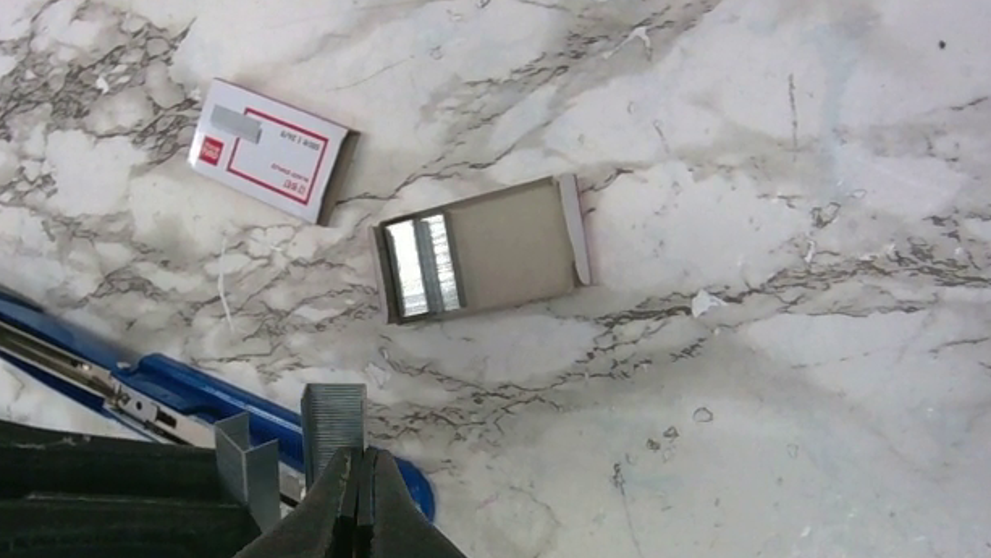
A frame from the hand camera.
Input: 0.9 inches wide hole, the box at <272, 151> pass or not
Output: Nope
